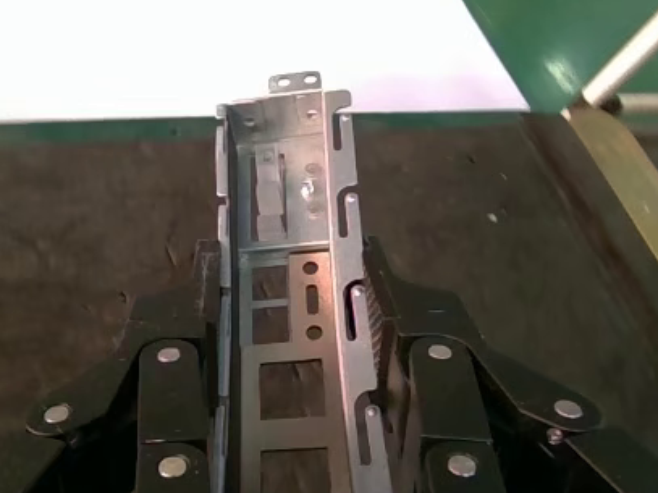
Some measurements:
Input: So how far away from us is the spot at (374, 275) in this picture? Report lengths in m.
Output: 0.152 m from the camera.
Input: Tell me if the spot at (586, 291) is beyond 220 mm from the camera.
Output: yes
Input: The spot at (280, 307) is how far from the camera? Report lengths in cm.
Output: Approximately 16.9 cm.
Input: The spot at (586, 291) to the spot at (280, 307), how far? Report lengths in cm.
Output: About 20.1 cm.
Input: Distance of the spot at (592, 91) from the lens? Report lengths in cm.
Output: It's roughly 118.4 cm from the lens.
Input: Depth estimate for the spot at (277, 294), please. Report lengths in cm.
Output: The spot at (277, 294) sits about 17.0 cm away.
